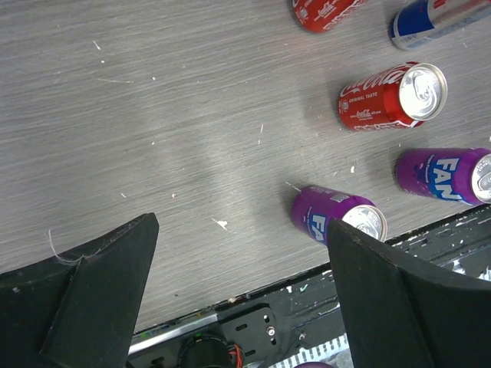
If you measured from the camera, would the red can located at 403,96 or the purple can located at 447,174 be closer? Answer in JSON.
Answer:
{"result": "red can"}
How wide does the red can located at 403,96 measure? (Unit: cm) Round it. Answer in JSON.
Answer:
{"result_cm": 6}
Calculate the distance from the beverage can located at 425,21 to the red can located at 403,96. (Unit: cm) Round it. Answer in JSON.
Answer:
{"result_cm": 13}
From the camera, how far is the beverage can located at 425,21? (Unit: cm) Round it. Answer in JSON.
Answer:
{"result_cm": 34}
